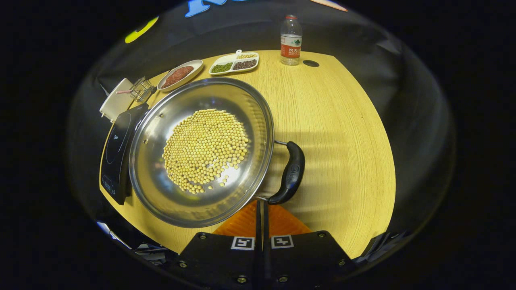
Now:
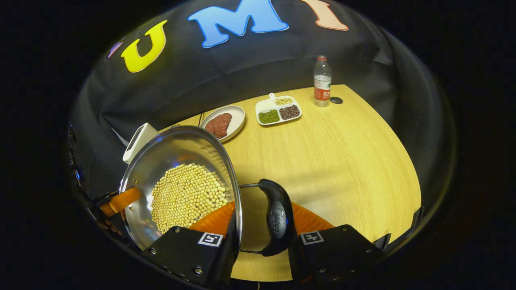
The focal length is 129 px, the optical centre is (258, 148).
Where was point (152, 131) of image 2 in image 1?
[128, 84]
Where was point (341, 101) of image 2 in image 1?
[316, 65]
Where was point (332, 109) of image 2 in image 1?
[299, 69]
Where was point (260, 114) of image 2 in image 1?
[216, 66]
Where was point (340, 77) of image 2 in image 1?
[326, 47]
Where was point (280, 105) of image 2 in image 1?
[239, 59]
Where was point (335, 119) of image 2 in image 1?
[295, 77]
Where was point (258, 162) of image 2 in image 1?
hidden
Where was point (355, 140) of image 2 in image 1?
[310, 102]
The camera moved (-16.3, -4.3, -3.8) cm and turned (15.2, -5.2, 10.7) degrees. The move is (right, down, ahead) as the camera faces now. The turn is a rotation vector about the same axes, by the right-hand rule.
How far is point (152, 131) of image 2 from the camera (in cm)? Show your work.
In image 1: (128, 84)
Lens distortion: too large to triangulate
Depth by eye ≈ 44.7 cm
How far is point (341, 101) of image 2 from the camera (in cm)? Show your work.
In image 1: (316, 65)
Lens distortion: too large to triangulate
Depth by eye ≈ 41.6 cm
